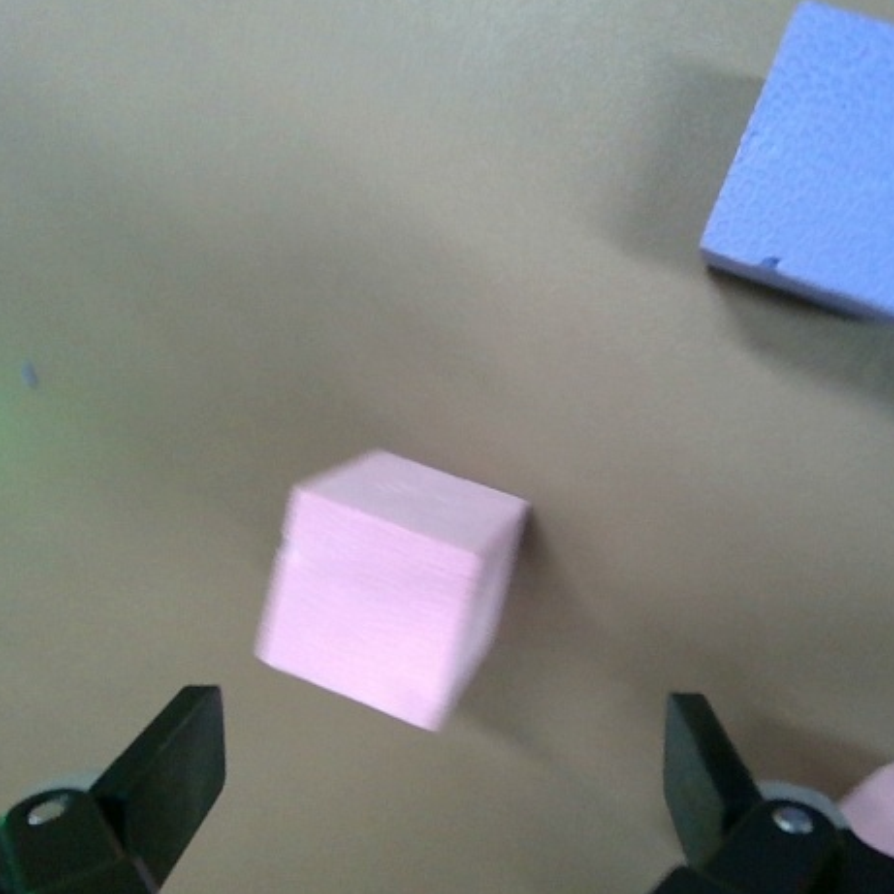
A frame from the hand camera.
### What does the arm have to do, in the gripper's frame, to bring its fingertips to the pink block at (394, 563)? Reply in plain English.
1.8cm to the left, 2.4cm up and 5.5cm forward to get there.

### Is the blue block at (889, 132) positioned less than 7cm from the arm's fingertips?
No.

